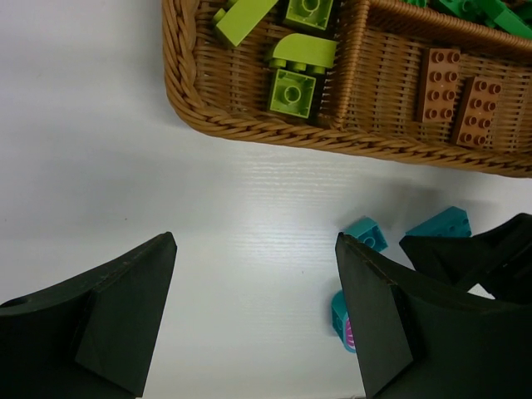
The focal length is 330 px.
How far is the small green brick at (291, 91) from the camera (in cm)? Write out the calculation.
Actual size: about 3.2 cm
Edge pixels: (287, 113), (296, 73)
Size in the image = sqrt((296 - 287)^2 + (113 - 73)^2) = 41 px
Distance from the camera = focal length * actual size / size in the image = 330 * 3.2 / 41 = 25.8 cm
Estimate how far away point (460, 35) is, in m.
0.251
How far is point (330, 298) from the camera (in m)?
0.359
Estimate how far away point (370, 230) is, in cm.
32.2
